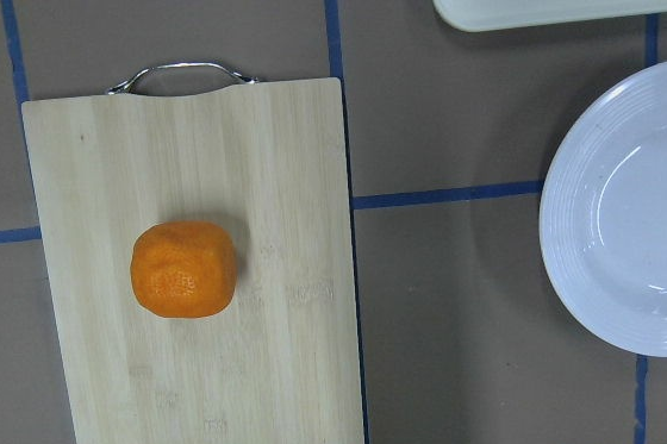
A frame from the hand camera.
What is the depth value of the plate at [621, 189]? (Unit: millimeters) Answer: 431 mm
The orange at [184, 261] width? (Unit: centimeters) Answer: 7.3 cm
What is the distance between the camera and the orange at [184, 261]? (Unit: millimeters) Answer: 376 mm
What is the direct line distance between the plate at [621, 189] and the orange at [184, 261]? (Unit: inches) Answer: 13.3 in
